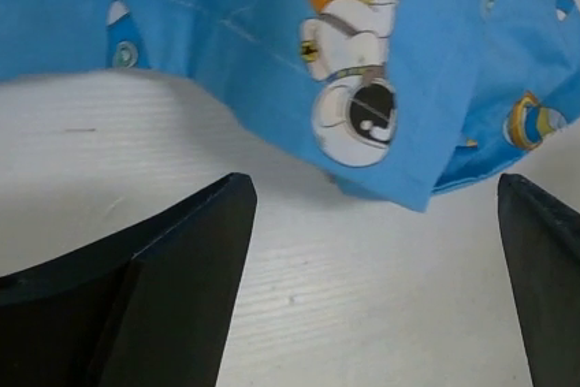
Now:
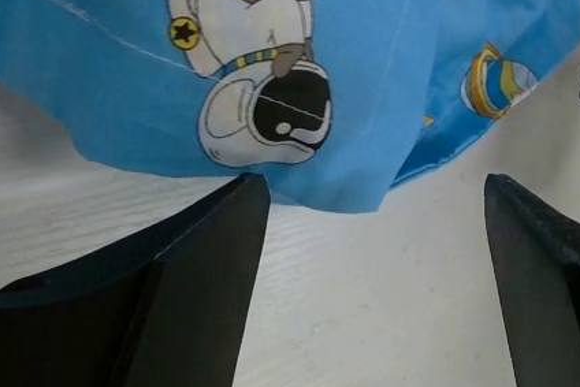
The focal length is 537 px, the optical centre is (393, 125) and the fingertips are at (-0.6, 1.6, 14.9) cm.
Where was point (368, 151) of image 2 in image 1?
[418, 152]
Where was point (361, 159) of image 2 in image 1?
[413, 156]
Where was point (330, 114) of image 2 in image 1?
[395, 119]
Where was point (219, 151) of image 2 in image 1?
[324, 137]
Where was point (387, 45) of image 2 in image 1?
[435, 78]
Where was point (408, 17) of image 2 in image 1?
[452, 61]
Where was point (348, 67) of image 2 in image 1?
[406, 88]
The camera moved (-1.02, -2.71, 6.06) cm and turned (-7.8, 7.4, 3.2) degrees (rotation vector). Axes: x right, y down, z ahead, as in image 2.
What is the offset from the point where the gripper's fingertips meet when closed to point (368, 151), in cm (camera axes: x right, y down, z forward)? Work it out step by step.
Same point in image 1: (418, 152)
Lens distortion: small
With the camera's turn undone = (418, 152) rotated by (7.8, -7.4, -3.2) degrees = (348, 79)
Disparity in y = 79 - 151 = -72 px
Pixels from centre = 79 - 125 = -46 px
Depth = (focal length * move down - pixels from centre * move ahead) / disparity = (537 * (-2.71) - (-46) * 6.06) / (-72) = (-1455.27 - (-278.76)) / (-72) = -1176.51 / (-72) = 16.3 cm
Right of the camera = (x - centre x) * depth / focal length = (368 - 393) * 16.3 / 537 = -0.8 cm
Down from the camera = (y - centre y) * depth / focal length = (151 - 125) * 16.3 / 537 = 0.8 cm
From the fingertips = (right, down, depth) - fingertips = (-0.8, 0.8, 16.3) - (-0.6, 1.6, 14.9) = (-0.2, -0.8, 1.4) cm
Is that point where the fingertips would close? no
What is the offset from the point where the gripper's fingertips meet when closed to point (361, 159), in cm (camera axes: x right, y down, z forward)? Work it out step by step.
Same point in image 1: (413, 156)
Lens distortion: small
With the camera's turn undone = (413, 156) rotated by (7.8, -7.4, -3.2) degrees = (343, 83)
Disparity in y = 83 - 159 = -76 px
Pixels from centre = 83 - 125 = -42 px
Depth = (focal length * move down - pixels from centre * move ahead) / disparity = (537 * (-2.71) - (-42) * 6.06) / (-76) = (-1455.27 - (-254.52)) / (-76) = -1200.75 / (-76) = 15.8 cm
Right of the camera = (x - centre x) * depth / focal length = (361 - 393) * 15.8 / 537 = -0.9 cm
Down from the camera = (y - centre y) * depth / focal length = (159 - 125) * 15.8 / 537 = 1.0 cm
From the fingertips = (right, down, depth) - fingertips = (-0.9, 1.0, 15.8) - (-0.6, 1.6, 14.9) = (-0.3, -0.6, 0.9) cm
Is that point where the fingertips would close? maybe
